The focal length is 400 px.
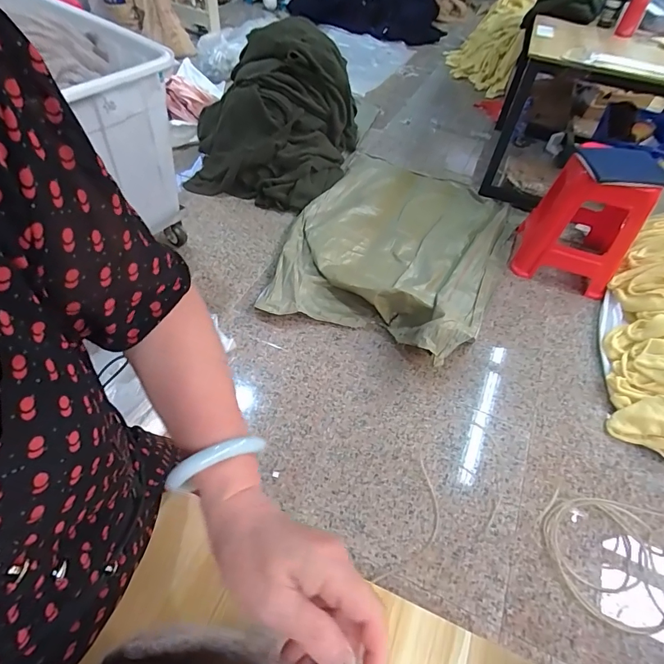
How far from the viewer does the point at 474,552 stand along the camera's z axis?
113.8 cm

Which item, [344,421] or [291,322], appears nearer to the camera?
[344,421]

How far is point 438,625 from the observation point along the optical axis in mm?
451

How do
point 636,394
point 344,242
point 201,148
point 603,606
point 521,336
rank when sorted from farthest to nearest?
point 201,148 → point 344,242 → point 521,336 → point 636,394 → point 603,606

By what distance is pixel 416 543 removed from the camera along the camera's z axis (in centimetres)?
114.8

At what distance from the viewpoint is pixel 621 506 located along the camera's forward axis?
122.3cm

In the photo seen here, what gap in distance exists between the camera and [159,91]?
131.5cm

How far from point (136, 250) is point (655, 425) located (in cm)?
163.6

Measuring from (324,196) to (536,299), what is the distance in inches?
44.27

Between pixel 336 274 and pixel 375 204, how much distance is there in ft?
1.820

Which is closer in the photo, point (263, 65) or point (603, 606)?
point (603, 606)

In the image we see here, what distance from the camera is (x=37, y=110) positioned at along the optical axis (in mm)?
194

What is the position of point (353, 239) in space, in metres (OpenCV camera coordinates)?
(0.101, -0.436, 1.892)

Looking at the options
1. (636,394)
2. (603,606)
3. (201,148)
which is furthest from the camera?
(201,148)

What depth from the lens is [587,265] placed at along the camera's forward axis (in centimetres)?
174.1

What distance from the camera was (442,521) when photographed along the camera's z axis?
117.6 centimetres

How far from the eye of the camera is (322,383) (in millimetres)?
1450

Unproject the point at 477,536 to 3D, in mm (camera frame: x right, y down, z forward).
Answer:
(418, 589, 1162)

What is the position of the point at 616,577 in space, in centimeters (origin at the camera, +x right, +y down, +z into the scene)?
(78.0, 67.4, 110.7)

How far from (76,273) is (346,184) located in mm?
2104

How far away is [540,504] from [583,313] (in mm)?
903

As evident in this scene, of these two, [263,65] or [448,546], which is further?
[263,65]

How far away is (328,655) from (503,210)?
88.02 inches
